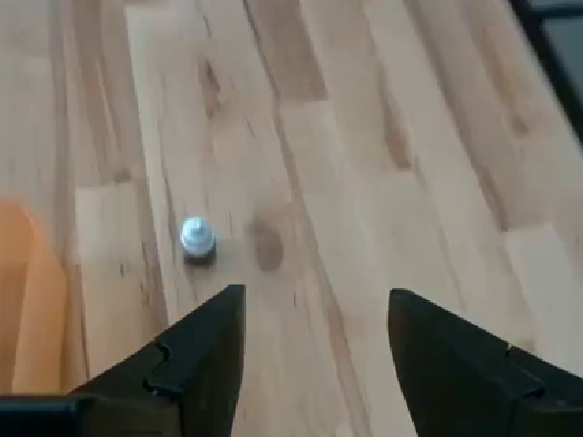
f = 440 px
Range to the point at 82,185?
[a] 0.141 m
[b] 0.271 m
[b]
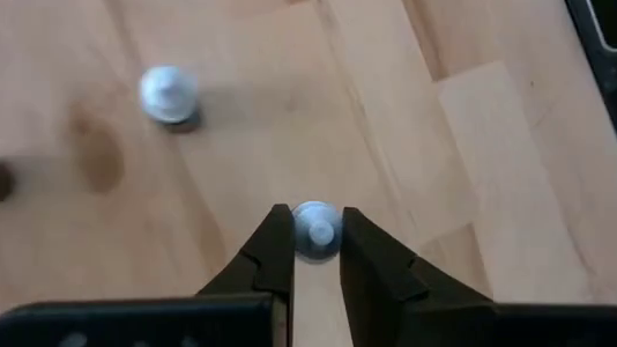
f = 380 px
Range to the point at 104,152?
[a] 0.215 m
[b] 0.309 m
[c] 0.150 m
[c]
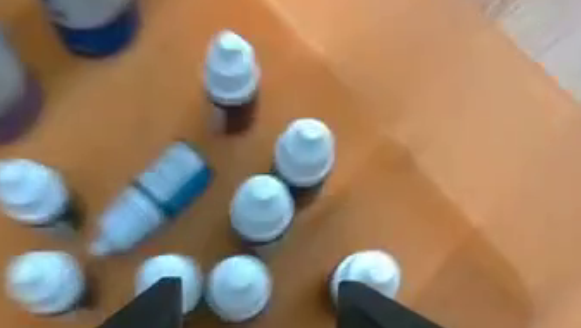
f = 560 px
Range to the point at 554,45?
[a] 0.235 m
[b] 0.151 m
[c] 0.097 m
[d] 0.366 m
[a]
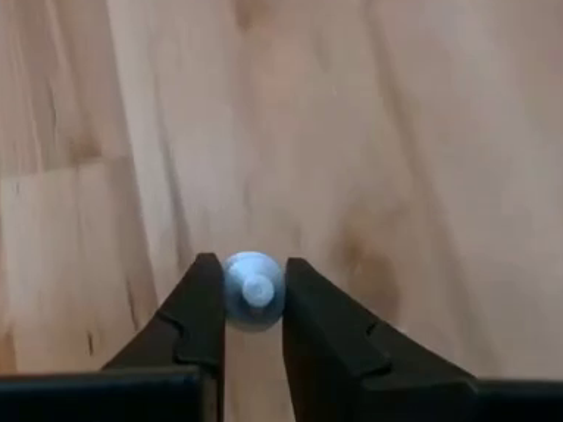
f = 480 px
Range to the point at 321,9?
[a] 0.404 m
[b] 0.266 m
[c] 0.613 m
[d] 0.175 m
[d]
